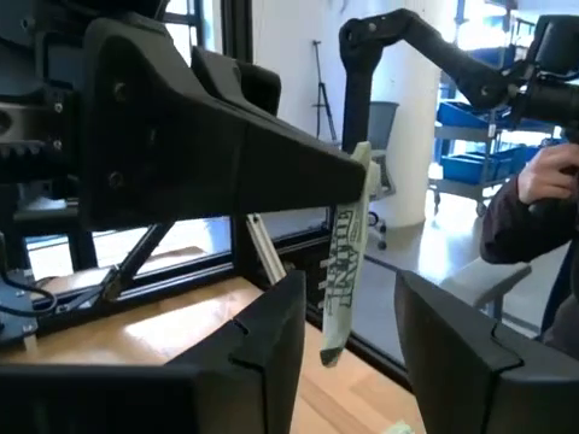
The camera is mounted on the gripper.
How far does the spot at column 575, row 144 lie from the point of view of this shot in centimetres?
~48.2 cm
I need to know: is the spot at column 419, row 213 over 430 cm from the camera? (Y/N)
N
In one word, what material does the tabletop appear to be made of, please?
Wood
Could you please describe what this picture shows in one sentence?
A black robotic gripper holds a thin, pale green item with dark printed lettering above a wooden surface, with another black arm and a person's hand visible on the right.
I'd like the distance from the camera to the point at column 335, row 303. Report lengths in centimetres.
~11.1 cm
